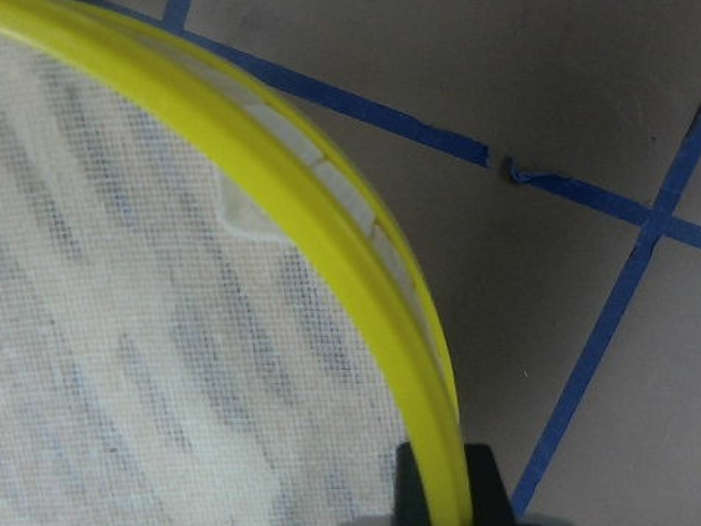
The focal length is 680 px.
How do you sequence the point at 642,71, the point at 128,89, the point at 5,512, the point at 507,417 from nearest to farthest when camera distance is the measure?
the point at 128,89, the point at 5,512, the point at 642,71, the point at 507,417

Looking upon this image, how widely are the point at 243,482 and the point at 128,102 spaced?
88 millimetres

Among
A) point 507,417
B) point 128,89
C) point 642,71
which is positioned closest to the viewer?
point 128,89

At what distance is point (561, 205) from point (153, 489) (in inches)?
8.54

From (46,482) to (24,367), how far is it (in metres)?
0.031

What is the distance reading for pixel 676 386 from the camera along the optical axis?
0.326 meters

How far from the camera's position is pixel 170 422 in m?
0.159

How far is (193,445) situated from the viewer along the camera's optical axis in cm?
16.0

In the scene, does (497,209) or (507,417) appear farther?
(507,417)

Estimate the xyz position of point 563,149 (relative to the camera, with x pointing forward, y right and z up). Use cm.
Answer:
(30.0, 9.6, 5.1)

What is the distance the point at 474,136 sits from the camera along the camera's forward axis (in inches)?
11.96

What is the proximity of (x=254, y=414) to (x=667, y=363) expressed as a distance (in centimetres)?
24.4

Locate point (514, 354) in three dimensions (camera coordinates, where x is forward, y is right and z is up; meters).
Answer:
(0.331, 0.080, -0.045)

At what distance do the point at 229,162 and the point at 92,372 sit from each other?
2.96 inches

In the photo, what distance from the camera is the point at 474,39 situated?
29.2 cm

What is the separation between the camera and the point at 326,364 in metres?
0.147

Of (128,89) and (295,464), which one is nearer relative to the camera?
(128,89)

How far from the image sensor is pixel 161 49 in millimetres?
119

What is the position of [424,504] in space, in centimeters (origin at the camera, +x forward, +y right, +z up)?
(13.0, 1.4, -4.6)

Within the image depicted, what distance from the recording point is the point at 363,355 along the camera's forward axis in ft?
0.471

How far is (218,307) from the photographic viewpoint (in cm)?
14.8

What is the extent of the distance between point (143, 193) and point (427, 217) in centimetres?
19.3

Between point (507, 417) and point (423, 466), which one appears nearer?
point (423, 466)
